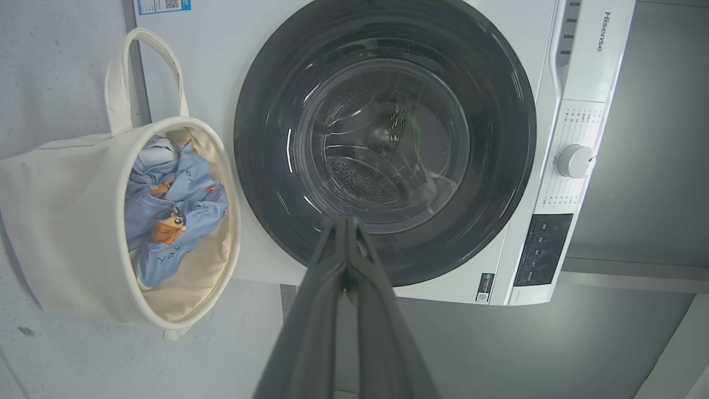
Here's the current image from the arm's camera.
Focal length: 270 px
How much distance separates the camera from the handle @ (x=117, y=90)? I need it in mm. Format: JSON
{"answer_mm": 306}
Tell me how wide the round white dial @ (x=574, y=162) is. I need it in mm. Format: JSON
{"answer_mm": 60}
